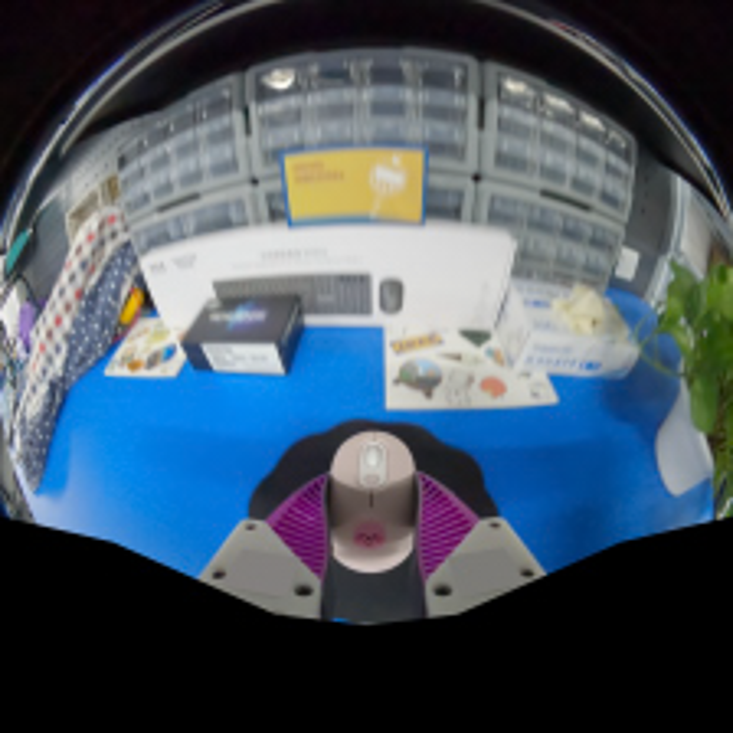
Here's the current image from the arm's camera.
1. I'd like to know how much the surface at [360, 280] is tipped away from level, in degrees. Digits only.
90
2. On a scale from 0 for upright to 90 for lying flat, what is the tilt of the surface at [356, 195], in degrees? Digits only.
0
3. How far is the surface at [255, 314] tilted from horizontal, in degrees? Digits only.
4
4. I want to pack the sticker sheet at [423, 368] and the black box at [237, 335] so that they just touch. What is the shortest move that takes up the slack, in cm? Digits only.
10.5
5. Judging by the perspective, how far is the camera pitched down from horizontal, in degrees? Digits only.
46
